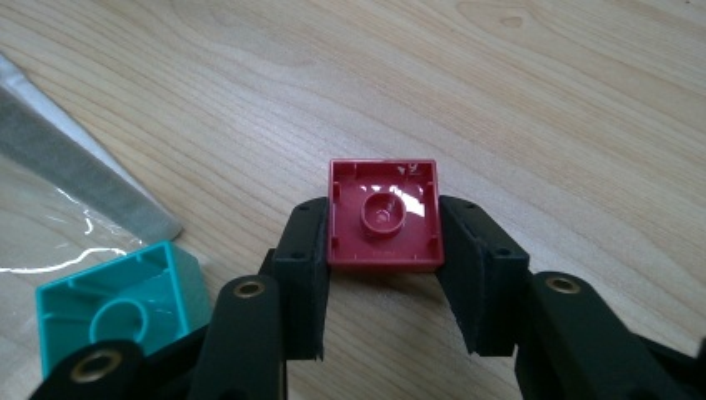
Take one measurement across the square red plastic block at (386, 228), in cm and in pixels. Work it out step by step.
Physical size ~ 2.7 cm
Edges: (386, 160), (386, 270)
Apparent size = 270 - 160 = 110 px
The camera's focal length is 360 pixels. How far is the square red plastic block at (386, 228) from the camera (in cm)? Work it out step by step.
Depth = focal length * physical size / apparent size = 360 * 2.7 / 110 = 8.8 cm
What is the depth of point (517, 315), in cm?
6.9
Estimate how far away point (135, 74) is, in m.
0.138
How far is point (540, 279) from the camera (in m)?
0.065
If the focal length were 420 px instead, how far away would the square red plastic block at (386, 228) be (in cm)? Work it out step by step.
Depth = focal length * physical size / apparent size = 420 * 2.7 / 110 = 10.3 cm
